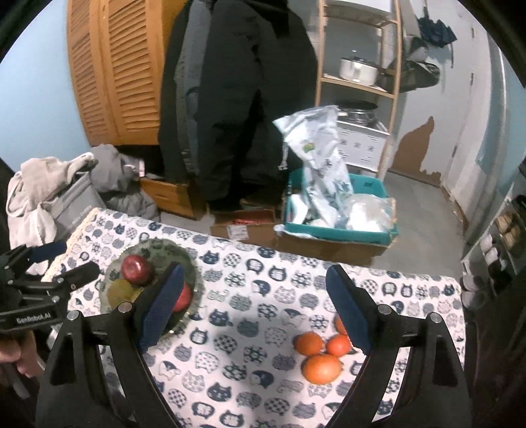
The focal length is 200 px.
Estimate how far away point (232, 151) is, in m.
0.597
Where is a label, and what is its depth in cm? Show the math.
Location: (238, 232)
Edge pixels: (227, 232), (248, 232)
Span in pixels = 248 - 227 = 21 px
Real span: about 8.1 cm
Distance = focal length * real span / span in pixels = 200 * 8.1 / 21 = 77.1 cm
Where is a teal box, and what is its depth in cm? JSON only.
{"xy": [362, 183], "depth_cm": 67.4}
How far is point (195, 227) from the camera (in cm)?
99.9
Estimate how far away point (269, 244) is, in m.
0.842
